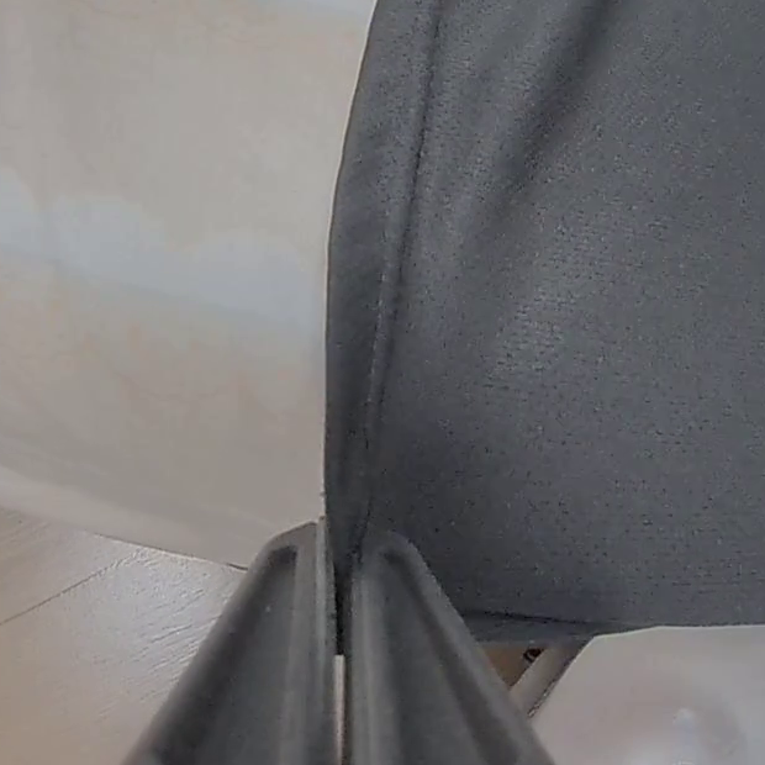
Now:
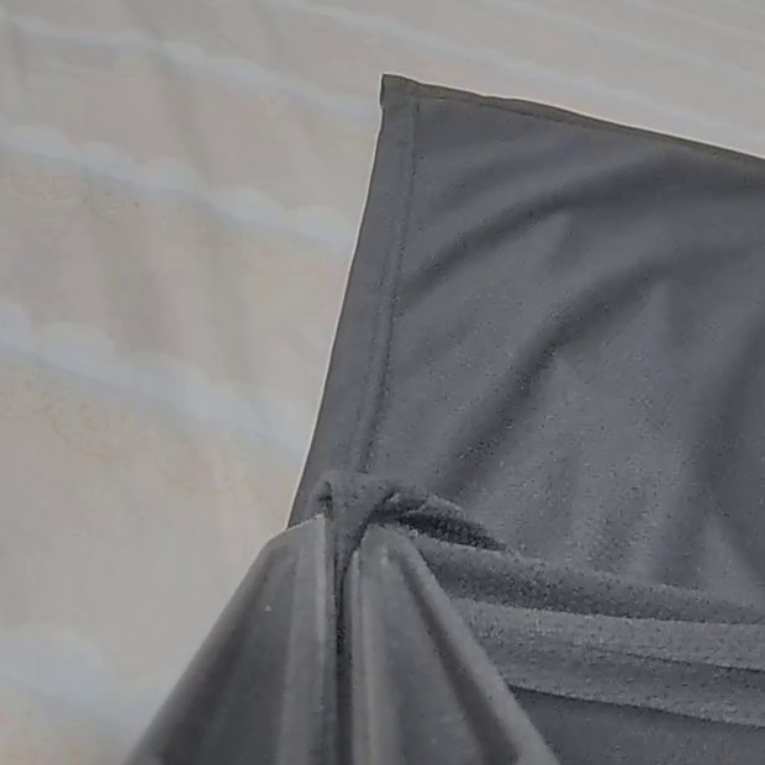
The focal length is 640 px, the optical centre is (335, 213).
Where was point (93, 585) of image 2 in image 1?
out of view
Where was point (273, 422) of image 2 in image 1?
out of view
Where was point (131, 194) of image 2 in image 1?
out of view
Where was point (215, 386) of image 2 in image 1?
out of view
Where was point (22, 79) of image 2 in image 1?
out of view
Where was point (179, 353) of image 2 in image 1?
out of view
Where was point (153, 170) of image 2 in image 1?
out of view
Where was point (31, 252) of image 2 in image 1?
out of view
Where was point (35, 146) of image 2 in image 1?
out of view
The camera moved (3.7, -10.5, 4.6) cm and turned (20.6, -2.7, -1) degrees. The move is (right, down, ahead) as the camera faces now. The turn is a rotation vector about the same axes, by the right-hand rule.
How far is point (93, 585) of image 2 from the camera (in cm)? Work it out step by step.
Same point in image 1: out of view, so can't triangulate
Depth by eye ≈ 12.9 cm
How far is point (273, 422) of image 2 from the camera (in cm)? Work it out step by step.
Same point in image 1: out of view, so can't triangulate
Depth by eye ≈ 16.7 cm
